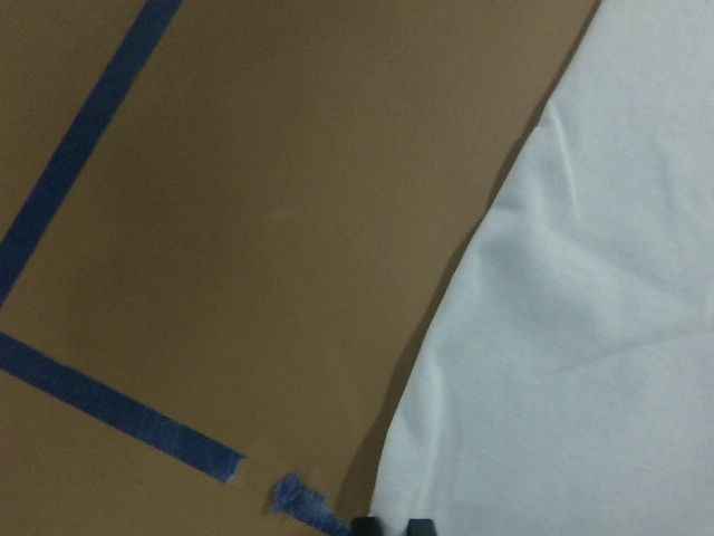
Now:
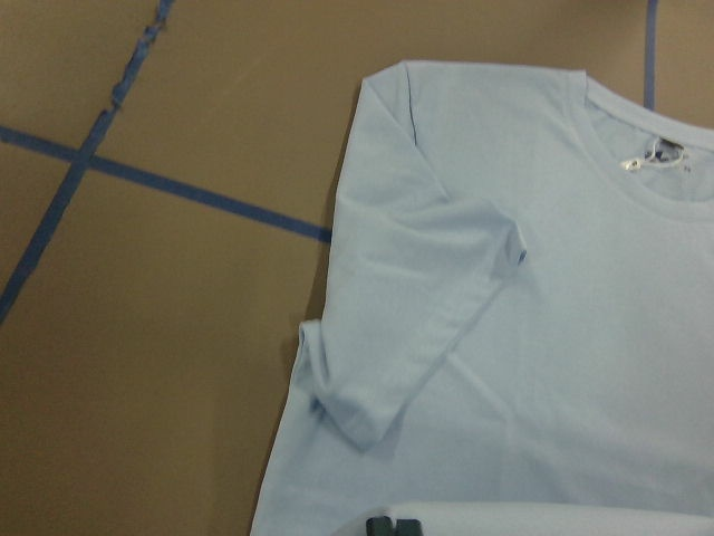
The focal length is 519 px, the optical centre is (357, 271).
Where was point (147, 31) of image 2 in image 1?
out of view
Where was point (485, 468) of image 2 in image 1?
out of view
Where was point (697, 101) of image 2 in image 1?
out of view
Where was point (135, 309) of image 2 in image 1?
out of view
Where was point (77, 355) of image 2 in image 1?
out of view
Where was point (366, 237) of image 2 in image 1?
out of view
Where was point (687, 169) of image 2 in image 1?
out of view
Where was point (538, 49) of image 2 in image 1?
out of view
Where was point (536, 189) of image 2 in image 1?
out of view
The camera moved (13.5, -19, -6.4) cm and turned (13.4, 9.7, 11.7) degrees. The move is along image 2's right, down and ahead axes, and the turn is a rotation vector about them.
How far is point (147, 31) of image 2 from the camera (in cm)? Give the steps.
In image 1: out of view, so can't triangulate
Depth by eye ≈ 36.6 cm
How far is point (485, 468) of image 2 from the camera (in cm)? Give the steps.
In image 1: out of view, so can't triangulate
Depth by eye ≈ 31.3 cm
